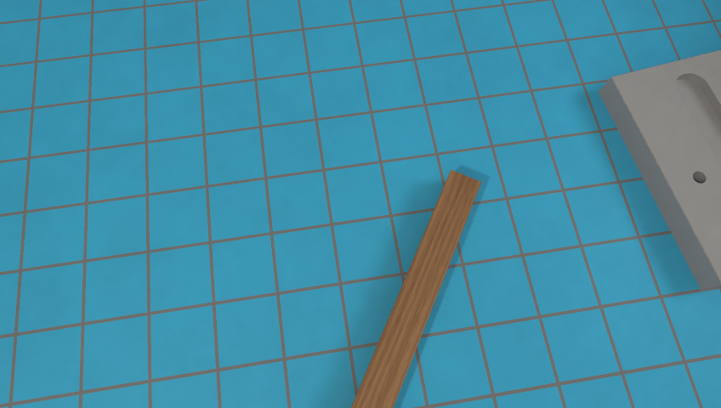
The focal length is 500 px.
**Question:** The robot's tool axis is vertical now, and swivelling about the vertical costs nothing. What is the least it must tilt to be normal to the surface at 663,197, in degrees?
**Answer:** 90

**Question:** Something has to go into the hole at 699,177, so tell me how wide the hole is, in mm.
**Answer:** 9

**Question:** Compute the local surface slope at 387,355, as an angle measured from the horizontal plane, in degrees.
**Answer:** 0

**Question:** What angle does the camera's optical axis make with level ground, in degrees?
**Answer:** 70

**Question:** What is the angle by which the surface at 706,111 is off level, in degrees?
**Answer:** 0

